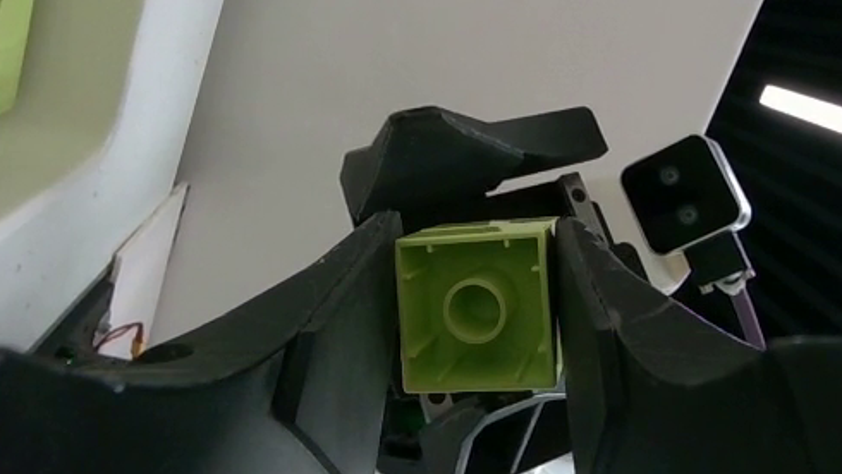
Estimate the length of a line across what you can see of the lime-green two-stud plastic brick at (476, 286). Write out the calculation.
True size ~ 3.3 cm
Opposite edges: (474, 225), (481, 390)
Apparent size = sqrt((481 - 474)**2 + (390 - 225)**2) = 165 px
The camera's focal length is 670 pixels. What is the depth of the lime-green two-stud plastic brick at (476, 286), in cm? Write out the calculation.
Depth = focal length * true size / apparent size = 670 * 3.3 / 165 = 13.4 cm
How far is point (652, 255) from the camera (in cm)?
28.3
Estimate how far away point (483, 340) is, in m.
0.133
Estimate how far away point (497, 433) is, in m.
0.205
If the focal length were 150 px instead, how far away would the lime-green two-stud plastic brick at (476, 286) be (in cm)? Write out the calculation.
Depth = focal length * true size / apparent size = 150 * 3.3 / 165 = 3.0 cm
